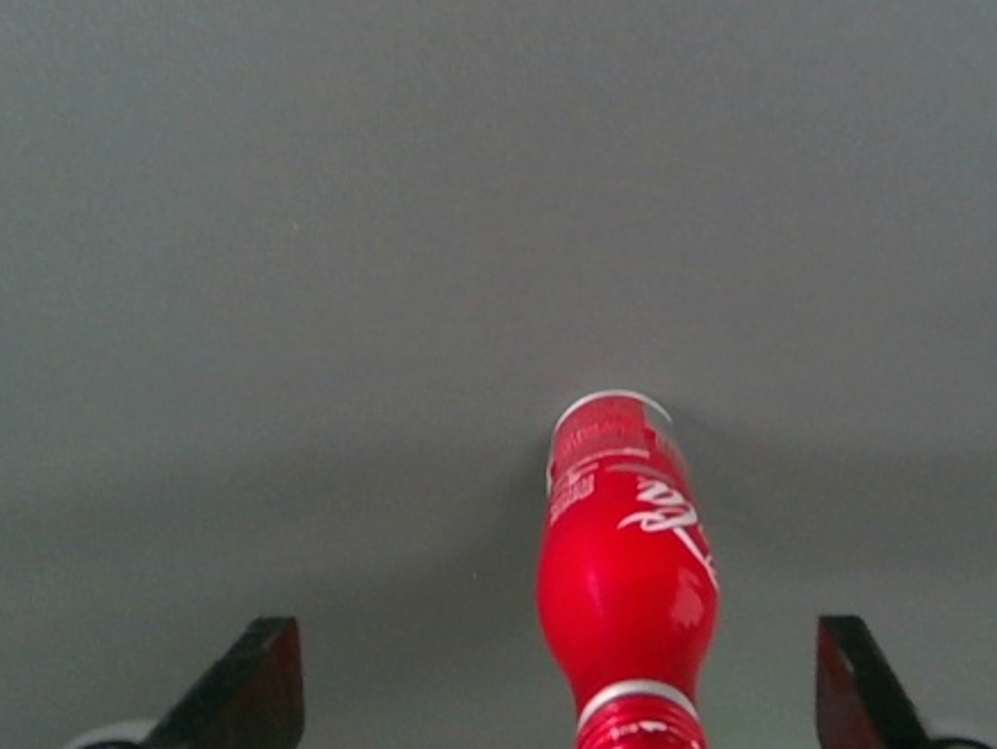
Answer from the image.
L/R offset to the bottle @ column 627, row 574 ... 1.5 centimetres to the right
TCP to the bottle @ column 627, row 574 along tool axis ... 6.9 centimetres
